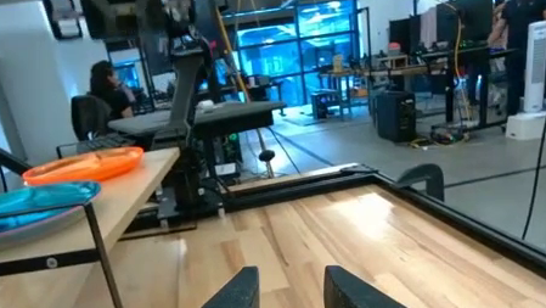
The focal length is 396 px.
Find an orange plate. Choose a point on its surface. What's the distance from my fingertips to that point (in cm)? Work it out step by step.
Where the fingertips would meet: at (297, 279), depth ≈ 10.9 cm
Orange plate: at (86, 166), depth ≈ 52.9 cm
Ahead = object depth - fingertip depth = 52.9 - 10.9 = 42.0 cm
Right of the fingertips ≈ -24.2 cm
Down from the fingertips ≈ -8.0 cm
Distance = √(ahead² + right² + down²) = √(42.0² + (-24.2)² + (-8.0)²) = 49.1 cm
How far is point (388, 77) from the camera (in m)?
4.83
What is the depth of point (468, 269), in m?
0.45
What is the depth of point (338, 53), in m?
5.00
